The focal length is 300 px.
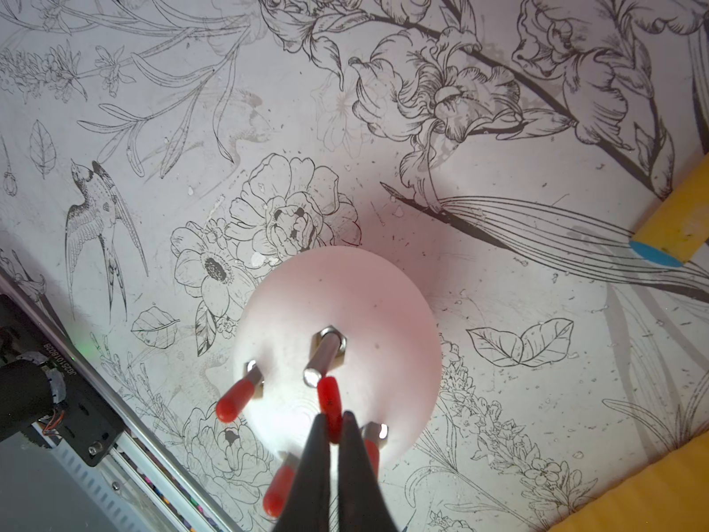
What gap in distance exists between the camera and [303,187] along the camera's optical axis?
0.226m

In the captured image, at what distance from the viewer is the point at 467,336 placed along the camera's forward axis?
8.93 inches

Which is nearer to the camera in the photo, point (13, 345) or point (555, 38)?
point (555, 38)

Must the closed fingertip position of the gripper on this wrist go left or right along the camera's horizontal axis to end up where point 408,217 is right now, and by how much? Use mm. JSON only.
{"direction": "right", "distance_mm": 45}

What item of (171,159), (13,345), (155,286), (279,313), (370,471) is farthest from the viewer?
(13,345)

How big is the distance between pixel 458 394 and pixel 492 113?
0.186 metres

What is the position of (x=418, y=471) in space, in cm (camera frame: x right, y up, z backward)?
(5.1, -15.6, -25.4)

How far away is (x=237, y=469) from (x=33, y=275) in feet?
0.937

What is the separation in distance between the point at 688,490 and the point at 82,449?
0.504 metres

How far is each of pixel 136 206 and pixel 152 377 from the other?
15.8 centimetres

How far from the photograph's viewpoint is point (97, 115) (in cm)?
24.4

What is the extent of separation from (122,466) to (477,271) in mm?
410

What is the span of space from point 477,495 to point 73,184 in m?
0.435

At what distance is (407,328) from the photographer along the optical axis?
0.441 ft

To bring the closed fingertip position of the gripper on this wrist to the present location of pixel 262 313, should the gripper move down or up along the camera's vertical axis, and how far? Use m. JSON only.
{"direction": "up", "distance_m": 0.028}

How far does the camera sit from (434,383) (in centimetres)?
13.8

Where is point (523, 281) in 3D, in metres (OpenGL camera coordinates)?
(0.114, -0.010, -0.214)

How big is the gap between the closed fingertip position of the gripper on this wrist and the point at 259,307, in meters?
0.069

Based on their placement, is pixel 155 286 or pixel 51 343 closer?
pixel 155 286

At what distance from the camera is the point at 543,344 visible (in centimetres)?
21.9

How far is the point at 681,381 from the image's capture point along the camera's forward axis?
8.26 inches

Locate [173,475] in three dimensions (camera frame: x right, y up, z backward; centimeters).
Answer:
(-19.1, -20.4, -30.4)

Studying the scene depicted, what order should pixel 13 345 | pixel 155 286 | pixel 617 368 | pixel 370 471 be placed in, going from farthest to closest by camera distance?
pixel 13 345 → pixel 155 286 → pixel 617 368 → pixel 370 471

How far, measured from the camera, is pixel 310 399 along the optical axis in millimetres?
124

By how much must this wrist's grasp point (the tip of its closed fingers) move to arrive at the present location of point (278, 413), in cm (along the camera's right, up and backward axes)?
(-2.6, -1.0, -3.1)

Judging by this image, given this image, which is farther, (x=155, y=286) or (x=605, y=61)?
(x=155, y=286)

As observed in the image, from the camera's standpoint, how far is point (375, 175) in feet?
0.710
